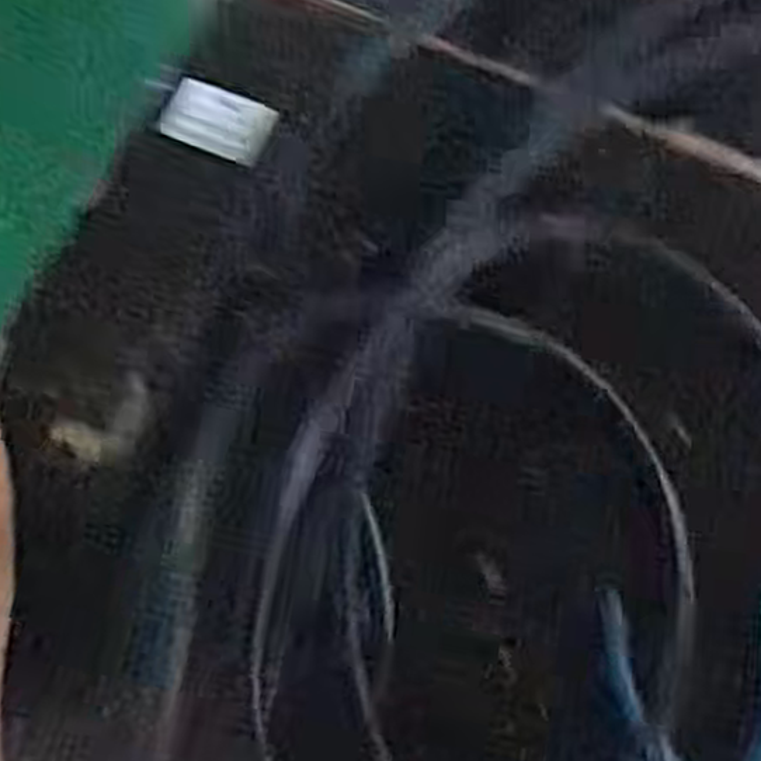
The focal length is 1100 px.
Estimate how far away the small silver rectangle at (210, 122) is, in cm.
51.2
